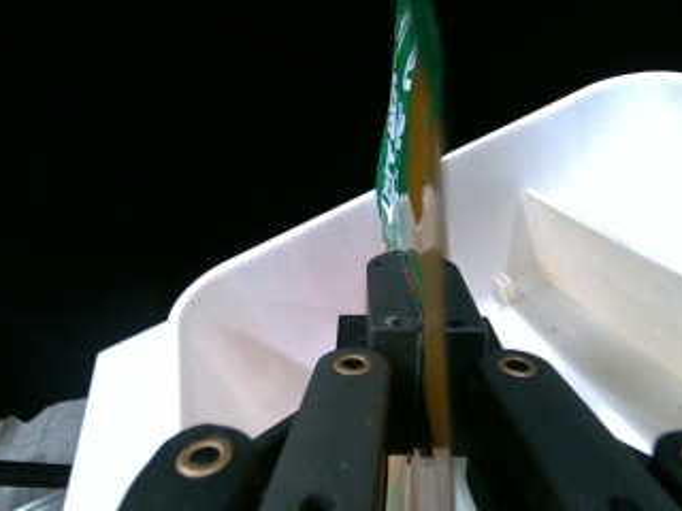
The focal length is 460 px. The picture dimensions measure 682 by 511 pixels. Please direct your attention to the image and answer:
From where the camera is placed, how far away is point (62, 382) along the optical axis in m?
1.115

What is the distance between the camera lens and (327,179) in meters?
0.908

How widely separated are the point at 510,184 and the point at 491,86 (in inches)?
32.03

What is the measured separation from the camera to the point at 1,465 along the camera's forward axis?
1055 mm

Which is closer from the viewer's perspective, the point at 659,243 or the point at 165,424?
the point at 659,243

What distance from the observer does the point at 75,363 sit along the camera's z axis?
108.5 centimetres

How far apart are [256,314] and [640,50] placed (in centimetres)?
111.0

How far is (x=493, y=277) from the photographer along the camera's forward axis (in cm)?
24.7

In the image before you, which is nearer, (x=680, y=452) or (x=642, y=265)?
(x=680, y=452)

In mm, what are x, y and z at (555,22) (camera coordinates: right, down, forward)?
(424, -462, 891)

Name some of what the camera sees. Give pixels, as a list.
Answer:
- packet (412, 160)

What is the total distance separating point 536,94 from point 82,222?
0.945 m

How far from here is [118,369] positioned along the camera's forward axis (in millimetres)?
321

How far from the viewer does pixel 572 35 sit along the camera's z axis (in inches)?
35.85

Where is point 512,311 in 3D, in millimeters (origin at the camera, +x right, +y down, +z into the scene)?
(90, 30, 239)

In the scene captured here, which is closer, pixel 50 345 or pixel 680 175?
pixel 680 175

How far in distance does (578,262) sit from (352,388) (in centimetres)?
17.6

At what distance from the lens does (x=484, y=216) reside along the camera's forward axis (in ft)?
0.735
